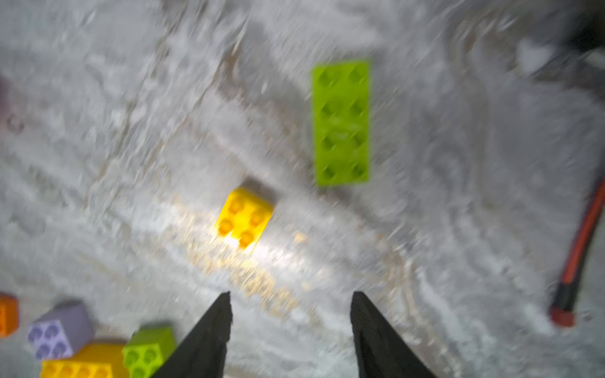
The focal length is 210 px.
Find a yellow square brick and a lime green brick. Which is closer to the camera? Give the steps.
Yellow square brick: at (97, 361), depth ≈ 18.5 cm
Lime green brick: at (341, 82), depth ≈ 13.7 cm
Comparison: 13.7 < 18.5
Closer: lime green brick
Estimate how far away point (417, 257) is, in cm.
16.6
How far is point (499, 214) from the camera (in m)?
0.157
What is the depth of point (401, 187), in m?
0.157
